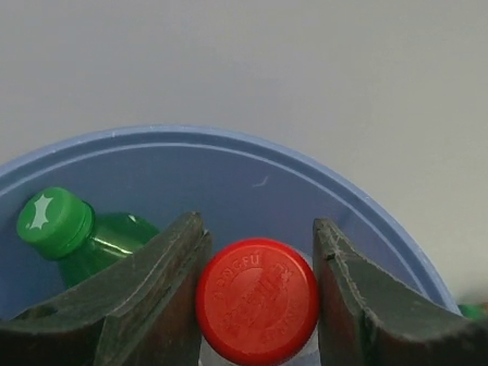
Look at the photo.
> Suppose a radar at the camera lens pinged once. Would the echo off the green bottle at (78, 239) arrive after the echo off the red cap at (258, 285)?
Yes
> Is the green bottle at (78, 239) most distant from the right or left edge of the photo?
Right
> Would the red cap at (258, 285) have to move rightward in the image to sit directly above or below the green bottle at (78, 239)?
No
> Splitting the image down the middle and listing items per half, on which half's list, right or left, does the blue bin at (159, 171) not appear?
Right
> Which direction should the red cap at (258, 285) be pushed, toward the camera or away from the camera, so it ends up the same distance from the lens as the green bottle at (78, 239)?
Away from the camera
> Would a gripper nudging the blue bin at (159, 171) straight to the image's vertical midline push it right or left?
Right
